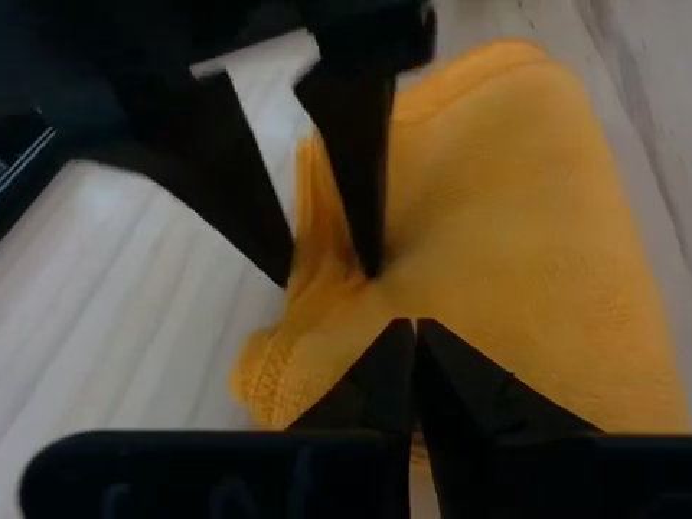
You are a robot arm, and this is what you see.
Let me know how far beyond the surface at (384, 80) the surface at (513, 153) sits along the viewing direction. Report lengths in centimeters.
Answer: Around 5.4 centimetres.
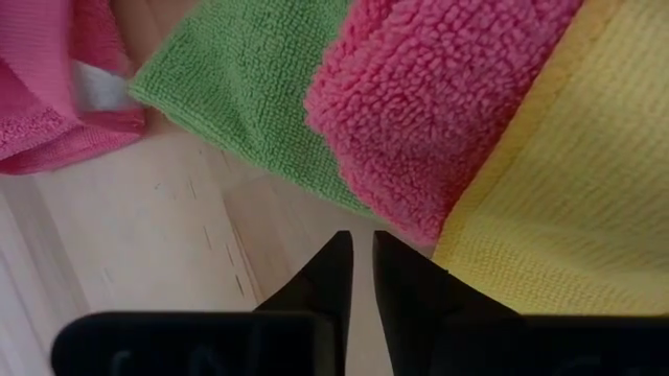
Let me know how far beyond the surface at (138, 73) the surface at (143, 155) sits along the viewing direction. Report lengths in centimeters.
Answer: Around 3.8 centimetres.
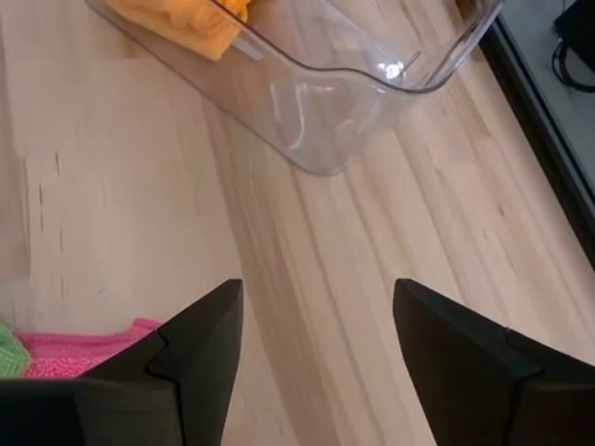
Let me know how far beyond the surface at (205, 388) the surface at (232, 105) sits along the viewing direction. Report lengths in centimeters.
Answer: Around 20.9 centimetres.
